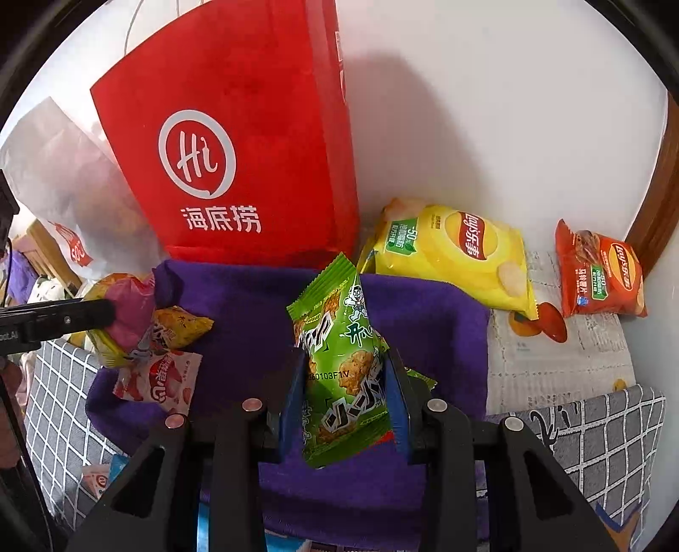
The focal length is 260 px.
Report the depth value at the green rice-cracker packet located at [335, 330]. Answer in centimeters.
10.5 centimeters
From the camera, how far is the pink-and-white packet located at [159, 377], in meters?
0.171 meters
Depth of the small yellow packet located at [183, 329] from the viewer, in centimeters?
21.0 centimeters
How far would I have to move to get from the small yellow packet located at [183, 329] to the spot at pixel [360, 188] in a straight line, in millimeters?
247 millimeters
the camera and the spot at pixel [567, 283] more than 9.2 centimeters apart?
yes
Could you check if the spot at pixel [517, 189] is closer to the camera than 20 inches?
yes
